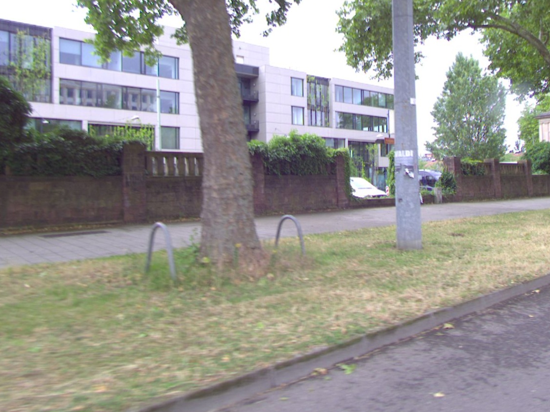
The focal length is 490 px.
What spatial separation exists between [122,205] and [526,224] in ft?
38.4

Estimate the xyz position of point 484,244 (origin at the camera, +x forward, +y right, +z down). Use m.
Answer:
(9.51, 4.15, 0.73)

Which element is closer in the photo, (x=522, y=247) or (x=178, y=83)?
(x=522, y=247)

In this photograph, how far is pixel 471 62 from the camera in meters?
51.5

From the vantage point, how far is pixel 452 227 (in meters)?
12.6

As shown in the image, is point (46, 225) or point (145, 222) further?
point (145, 222)

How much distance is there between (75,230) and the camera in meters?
13.1

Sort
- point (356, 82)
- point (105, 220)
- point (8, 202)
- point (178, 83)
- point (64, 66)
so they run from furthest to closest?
point (356, 82) → point (178, 83) → point (64, 66) → point (105, 220) → point (8, 202)

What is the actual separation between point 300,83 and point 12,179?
55.1m

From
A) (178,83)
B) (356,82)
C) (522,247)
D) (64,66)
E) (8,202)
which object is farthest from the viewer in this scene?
(356,82)

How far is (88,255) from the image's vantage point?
881 centimetres

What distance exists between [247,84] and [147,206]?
5077cm

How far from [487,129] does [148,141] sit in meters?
45.1

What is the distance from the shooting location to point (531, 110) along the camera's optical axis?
77.0 meters

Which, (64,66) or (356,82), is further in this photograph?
(356,82)

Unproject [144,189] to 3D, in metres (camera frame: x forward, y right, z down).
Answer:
(15.61, -4.09, -0.52)

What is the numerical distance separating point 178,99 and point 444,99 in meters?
30.2

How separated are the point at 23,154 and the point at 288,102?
52010mm

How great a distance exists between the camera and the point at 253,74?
62816mm

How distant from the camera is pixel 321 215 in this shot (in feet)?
56.7

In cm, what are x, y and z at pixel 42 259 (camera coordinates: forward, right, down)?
(847, -388, 85)

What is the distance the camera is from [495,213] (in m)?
17.3

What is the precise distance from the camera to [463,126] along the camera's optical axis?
5236 centimetres
